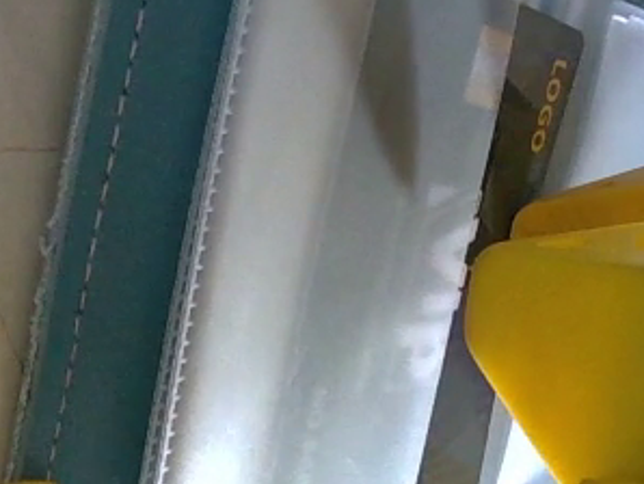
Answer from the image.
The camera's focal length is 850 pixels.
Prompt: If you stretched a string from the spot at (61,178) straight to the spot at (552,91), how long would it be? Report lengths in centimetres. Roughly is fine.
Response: 8

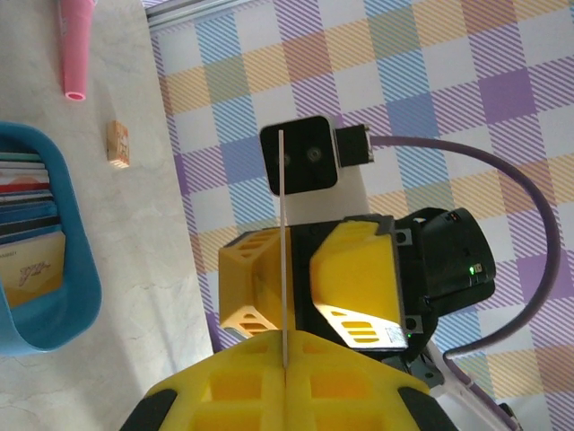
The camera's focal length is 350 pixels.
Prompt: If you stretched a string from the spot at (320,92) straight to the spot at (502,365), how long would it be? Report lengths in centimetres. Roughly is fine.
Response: 65

